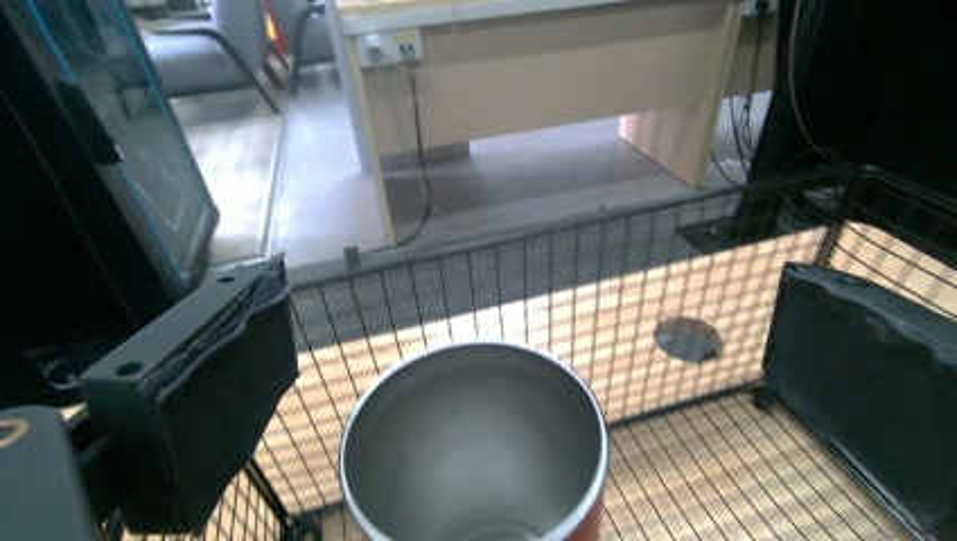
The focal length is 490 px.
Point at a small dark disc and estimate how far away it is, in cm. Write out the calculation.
Location: (687, 339)
Endpoints: (655, 333), (723, 346)
Span in the image = √((723 − 655)² + (346 − 333)²) = 69 px
Actual span ≈ 4.9 cm
Distance = focal length × actual span / span in the image = 490 × 4.9 / 69 = 34.8 cm
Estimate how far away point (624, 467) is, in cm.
29.1
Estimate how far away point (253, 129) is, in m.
2.740
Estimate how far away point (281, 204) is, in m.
1.983
